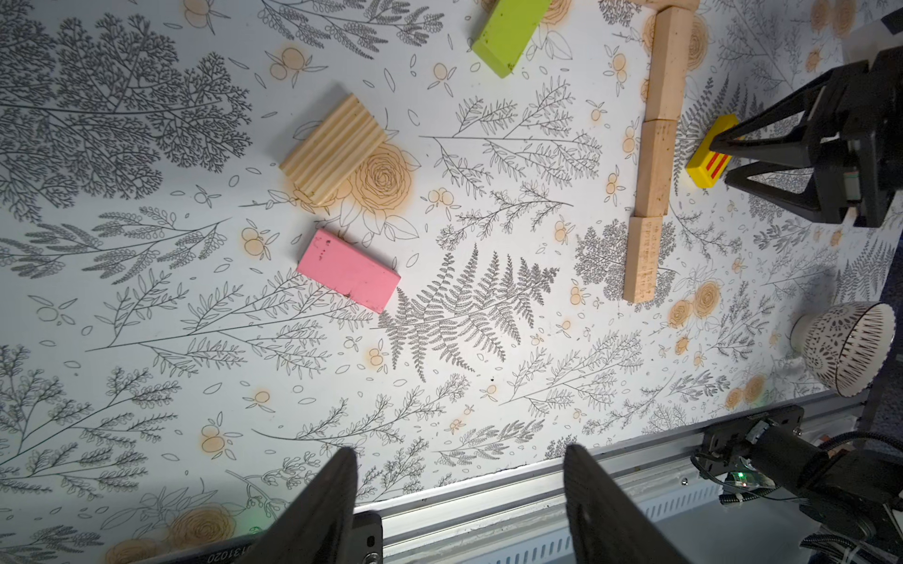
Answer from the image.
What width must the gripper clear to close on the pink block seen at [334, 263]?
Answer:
2.8 cm
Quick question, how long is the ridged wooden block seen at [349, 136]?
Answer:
6.0 cm
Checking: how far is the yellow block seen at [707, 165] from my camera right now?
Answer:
29.1 cm
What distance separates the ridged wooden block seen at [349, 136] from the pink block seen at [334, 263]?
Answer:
7.3 cm
